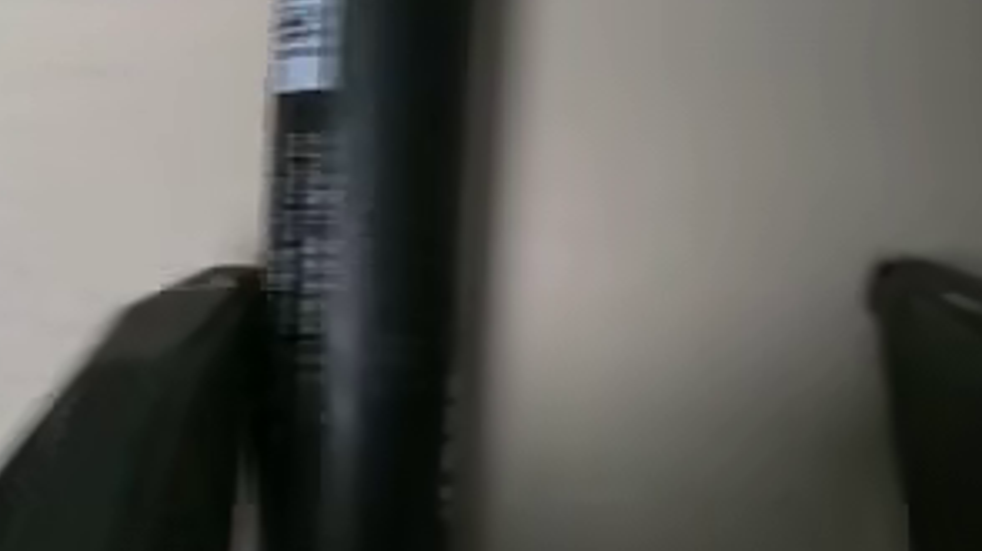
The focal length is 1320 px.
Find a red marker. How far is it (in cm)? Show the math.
Location: (365, 242)
Edge pixels: (268, 224), (485, 234)
Apparent span = sqrt((485 - 268)^2 + (234 - 224)^2) = 217 px
True span ≈ 2.0 cm
Distance = focal length * true span / apparent span = 1320 * 2.0 / 217 = 12.2 cm
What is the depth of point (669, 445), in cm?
11.8
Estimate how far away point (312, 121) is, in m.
0.114
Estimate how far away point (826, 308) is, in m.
0.116
